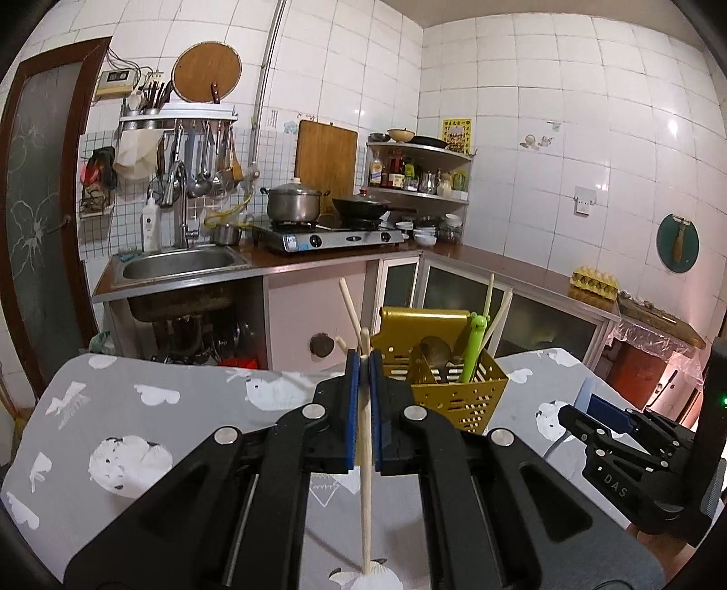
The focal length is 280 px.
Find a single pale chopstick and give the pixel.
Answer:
(366, 477)

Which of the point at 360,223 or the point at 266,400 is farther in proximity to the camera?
the point at 360,223

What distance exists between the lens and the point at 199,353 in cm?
114.7

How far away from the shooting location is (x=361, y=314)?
146.4 cm

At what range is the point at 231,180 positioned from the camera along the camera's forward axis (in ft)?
3.90

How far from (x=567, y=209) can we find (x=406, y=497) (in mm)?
1781

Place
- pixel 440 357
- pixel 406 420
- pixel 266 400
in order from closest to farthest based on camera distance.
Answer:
pixel 406 420
pixel 440 357
pixel 266 400

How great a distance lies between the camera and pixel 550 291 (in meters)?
1.04

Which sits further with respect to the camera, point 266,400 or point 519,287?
point 519,287

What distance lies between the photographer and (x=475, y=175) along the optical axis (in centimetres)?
175.7

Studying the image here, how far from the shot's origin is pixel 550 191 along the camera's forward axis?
1.40m

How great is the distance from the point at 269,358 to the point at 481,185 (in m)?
1.71

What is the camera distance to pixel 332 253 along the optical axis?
3.928ft

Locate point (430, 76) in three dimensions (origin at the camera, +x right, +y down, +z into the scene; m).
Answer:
(0.562, -1.763, 1.793)

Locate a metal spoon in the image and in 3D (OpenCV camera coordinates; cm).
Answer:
(434,352), at (8.2, 7.2, 30.9)

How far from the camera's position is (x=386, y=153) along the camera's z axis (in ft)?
5.85

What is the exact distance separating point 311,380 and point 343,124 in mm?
1675

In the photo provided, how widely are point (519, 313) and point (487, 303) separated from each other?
42.29 inches

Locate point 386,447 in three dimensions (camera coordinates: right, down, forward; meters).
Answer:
(0.006, 0.043, 0.068)
